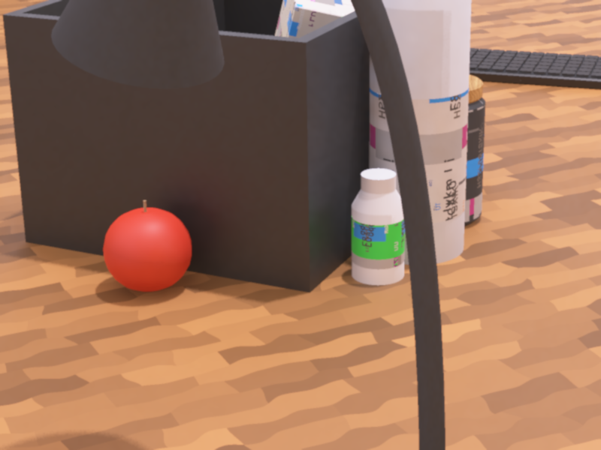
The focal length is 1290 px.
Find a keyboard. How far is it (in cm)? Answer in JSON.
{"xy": [536, 68], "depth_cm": 175.2}
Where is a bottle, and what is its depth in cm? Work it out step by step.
Pixel: (378, 230)
Edge pixels: (378, 169), (378, 284)
Apparent size = 284 - 169 = 115 px
Actual size ~ 10.1 cm
Distance from the camera = focal length * actual size / apparent size = 1290 * 10.1 / 115 = 113.3 cm
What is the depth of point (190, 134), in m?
1.110
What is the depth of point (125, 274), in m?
1.091
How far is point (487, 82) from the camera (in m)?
1.753
